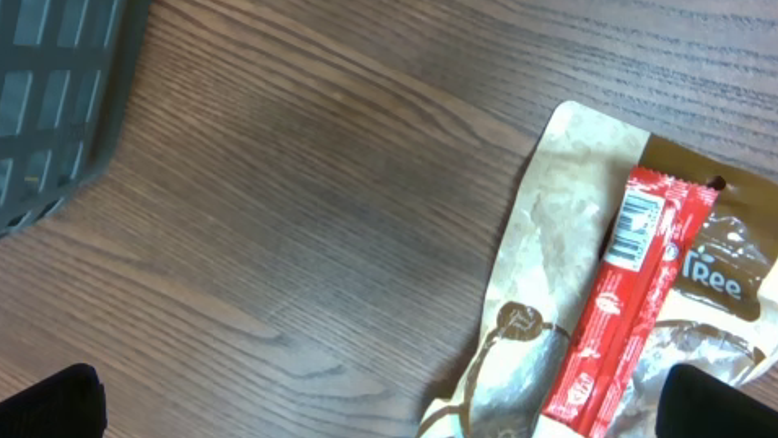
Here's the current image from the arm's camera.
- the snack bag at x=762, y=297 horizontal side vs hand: right
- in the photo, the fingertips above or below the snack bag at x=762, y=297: below
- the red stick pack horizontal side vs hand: right
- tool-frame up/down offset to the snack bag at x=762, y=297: down: 63 millimeters
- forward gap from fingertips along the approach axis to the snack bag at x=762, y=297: 118 millimeters
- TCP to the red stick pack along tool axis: 123 millimeters
